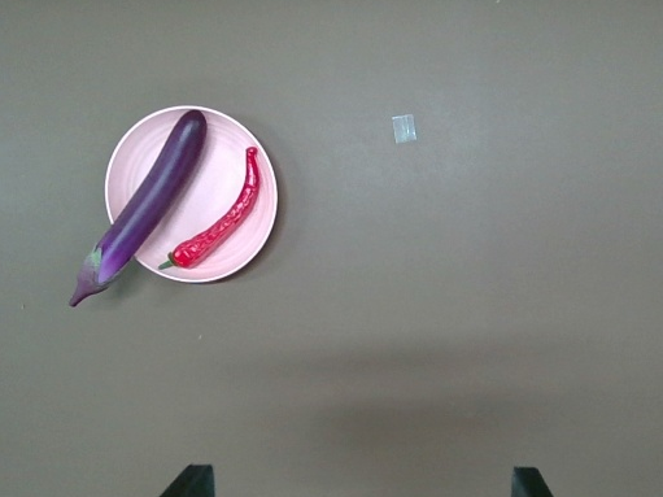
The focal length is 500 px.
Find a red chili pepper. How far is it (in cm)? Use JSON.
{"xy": [192, 249], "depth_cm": 57.9}
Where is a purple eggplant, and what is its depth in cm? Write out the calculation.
Position in the image: (175, 164)
Endpoints: (84, 298), (204, 118)
Size in pixels = sqrt((204 - 84)^2 + (298 - 118)^2) = 216 px
Actual size ≈ 23.8 cm
Distance = focal length * actual size / size in pixels = 500 * 23.8 / 216 = 55.1 cm
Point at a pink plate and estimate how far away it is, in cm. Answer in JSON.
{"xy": [216, 184], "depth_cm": 58.7}
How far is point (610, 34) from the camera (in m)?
0.561
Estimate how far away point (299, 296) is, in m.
0.605
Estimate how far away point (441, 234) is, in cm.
59.1
